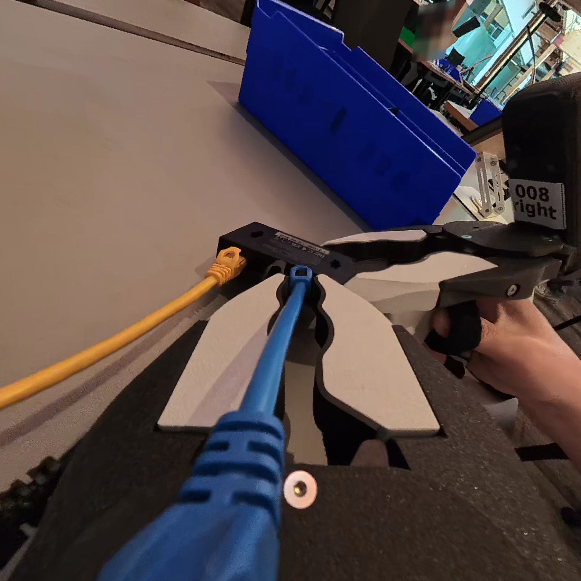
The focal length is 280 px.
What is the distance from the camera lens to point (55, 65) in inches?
9.53

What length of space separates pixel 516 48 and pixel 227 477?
7481 millimetres

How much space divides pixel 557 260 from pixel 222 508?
0.619 ft

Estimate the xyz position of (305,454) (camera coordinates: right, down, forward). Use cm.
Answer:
(0.9, 9.1, 15.3)

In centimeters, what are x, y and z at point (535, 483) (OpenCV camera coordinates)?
(113.4, 88.9, 121.3)

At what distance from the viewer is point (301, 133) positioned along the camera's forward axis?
1.074 feet

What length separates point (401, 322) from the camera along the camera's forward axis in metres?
0.151

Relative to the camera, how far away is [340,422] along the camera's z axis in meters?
0.068

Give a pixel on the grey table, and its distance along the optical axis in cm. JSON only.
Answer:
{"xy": [79, 142], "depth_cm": 20.7}

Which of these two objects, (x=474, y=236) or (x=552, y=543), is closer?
(x=552, y=543)

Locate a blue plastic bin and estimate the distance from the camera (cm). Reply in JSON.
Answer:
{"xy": [348, 131], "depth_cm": 29.1}

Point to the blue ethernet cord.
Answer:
(280, 343)

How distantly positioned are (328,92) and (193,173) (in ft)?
0.536

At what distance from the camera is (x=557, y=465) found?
53.69 inches

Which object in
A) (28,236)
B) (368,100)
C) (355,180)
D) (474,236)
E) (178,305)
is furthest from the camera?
(355,180)

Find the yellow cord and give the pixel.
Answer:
[97,354]

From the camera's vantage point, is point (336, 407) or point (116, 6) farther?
point (116, 6)

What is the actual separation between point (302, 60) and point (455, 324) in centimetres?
29.6

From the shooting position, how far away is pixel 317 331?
10.6cm

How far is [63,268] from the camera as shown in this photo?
0.503ft

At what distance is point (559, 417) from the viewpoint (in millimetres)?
180
